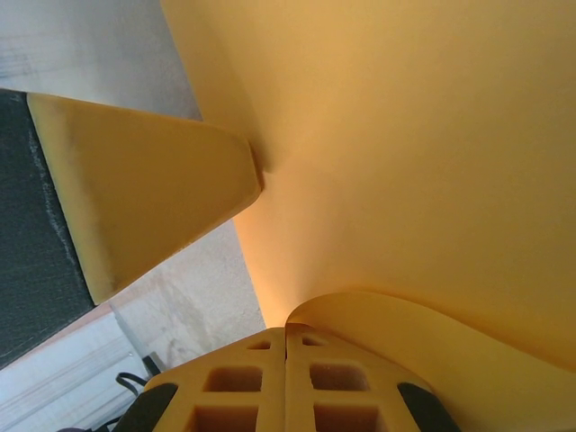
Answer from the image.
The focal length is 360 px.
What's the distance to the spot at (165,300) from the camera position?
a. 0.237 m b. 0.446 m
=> a.
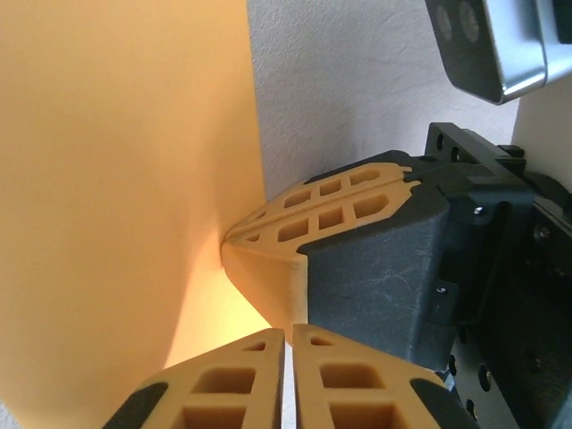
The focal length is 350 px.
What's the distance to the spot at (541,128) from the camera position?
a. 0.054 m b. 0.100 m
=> b.
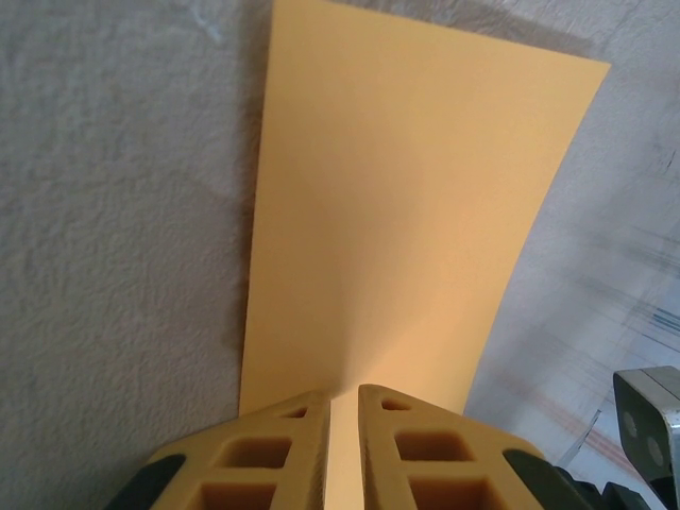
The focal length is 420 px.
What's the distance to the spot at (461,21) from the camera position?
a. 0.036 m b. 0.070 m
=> b.
